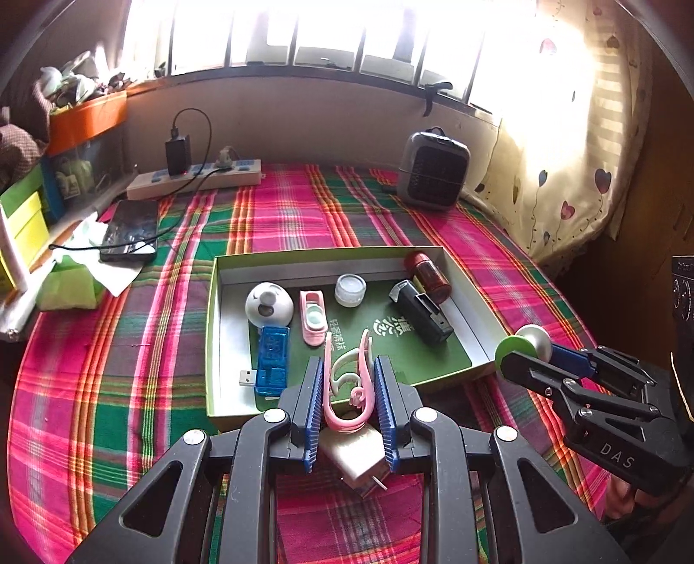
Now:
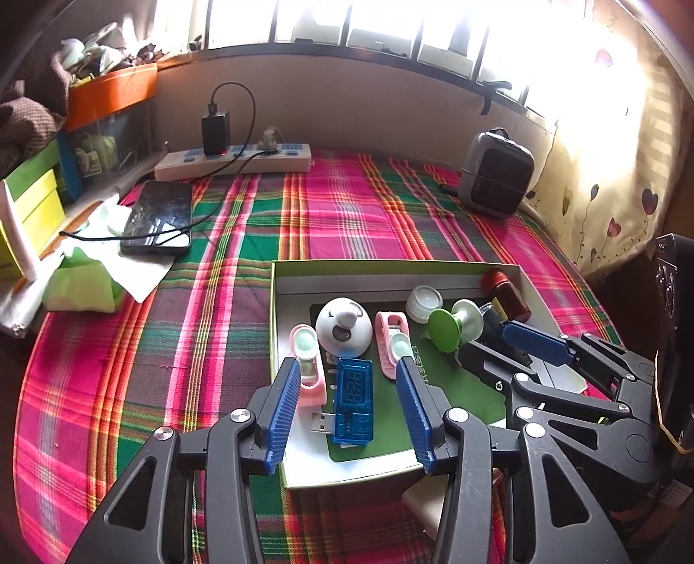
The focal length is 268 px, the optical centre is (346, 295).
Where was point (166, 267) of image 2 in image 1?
[137, 270]
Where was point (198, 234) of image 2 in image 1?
[163, 243]
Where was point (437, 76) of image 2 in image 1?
[378, 85]
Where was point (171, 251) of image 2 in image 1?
[140, 257]
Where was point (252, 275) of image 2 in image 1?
[204, 271]
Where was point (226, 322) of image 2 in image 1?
[182, 309]
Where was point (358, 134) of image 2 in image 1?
[307, 146]
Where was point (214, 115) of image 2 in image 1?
[176, 139]
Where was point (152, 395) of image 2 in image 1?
[124, 367]
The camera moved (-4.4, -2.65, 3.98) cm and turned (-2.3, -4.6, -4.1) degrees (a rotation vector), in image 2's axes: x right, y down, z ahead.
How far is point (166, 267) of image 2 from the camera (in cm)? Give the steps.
Match in image 1: (137, 270)
Lens distortion: too large to triangulate
Estimated depth ≈ 20.5 cm
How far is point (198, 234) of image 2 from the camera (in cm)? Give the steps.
Match in image 1: (163, 243)
Lens distortion: too large to triangulate
Estimated depth ≈ 24.5 cm
